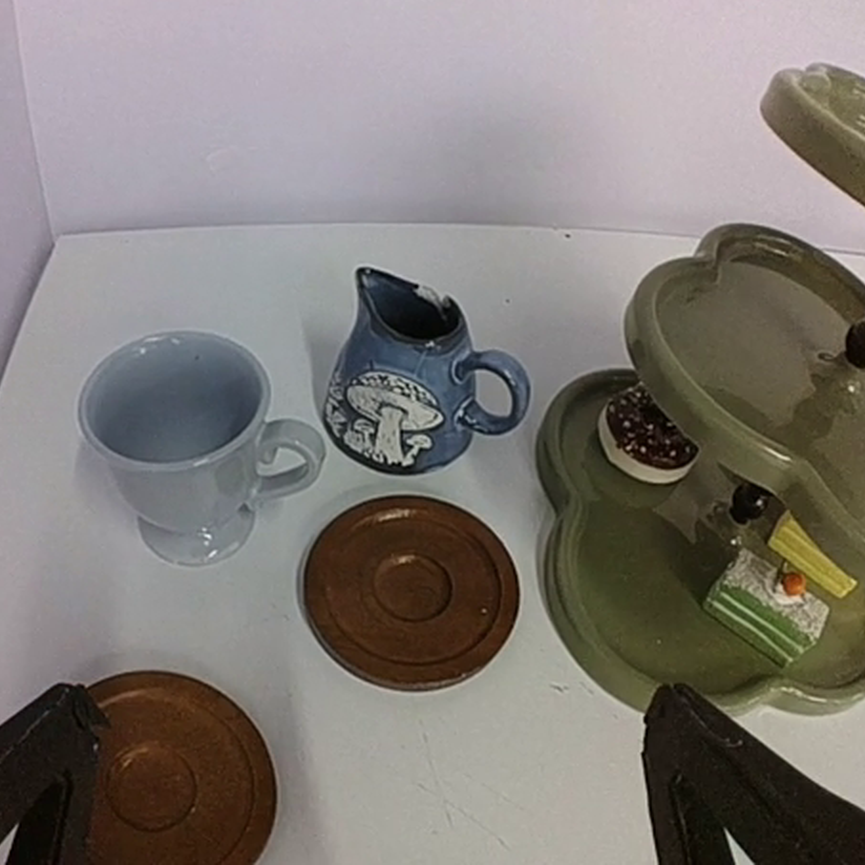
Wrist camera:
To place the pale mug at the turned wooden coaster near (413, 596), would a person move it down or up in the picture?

down

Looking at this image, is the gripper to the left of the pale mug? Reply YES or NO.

NO.

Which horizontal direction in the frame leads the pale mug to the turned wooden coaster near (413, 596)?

right

